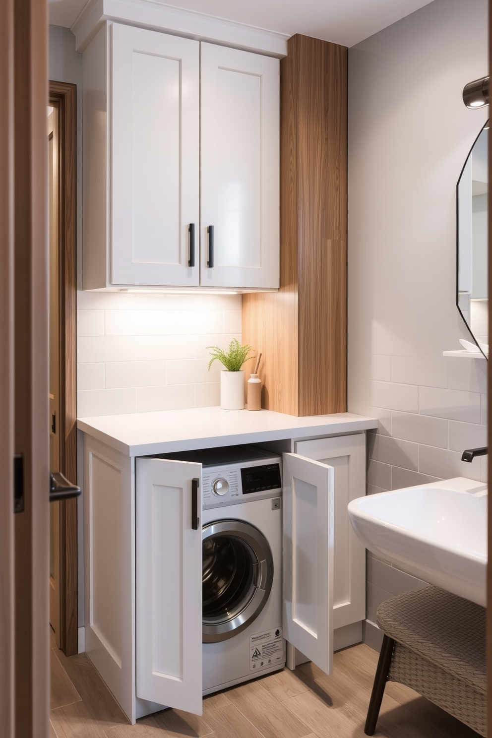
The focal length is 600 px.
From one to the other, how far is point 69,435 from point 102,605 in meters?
0.69

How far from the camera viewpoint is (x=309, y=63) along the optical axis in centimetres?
253

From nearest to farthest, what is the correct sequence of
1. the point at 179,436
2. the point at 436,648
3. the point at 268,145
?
the point at 436,648, the point at 179,436, the point at 268,145

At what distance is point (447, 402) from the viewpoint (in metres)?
2.23

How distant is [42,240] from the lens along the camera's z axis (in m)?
0.83

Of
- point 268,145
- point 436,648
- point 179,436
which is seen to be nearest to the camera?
point 436,648

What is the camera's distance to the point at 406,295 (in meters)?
2.39

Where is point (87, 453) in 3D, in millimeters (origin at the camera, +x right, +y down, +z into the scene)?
(-661, 351, 2516)

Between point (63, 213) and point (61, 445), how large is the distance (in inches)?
38.3

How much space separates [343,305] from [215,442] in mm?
940

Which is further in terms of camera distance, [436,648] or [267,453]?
[267,453]

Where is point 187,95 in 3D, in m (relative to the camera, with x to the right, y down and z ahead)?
(-0.23, -1.07, 2.36)

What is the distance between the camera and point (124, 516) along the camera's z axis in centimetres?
209

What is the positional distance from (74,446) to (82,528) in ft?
1.19

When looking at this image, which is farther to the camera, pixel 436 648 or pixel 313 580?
pixel 313 580

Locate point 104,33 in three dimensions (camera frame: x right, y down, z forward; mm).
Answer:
(-520, -1234, 2221)

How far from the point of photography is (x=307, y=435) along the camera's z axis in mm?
2363

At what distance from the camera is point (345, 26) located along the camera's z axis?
2420 mm

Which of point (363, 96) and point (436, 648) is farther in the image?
point (363, 96)

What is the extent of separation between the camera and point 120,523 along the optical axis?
2131mm

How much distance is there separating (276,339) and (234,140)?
86 cm

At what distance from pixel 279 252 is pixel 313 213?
0.22 m

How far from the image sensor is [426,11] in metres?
2.24
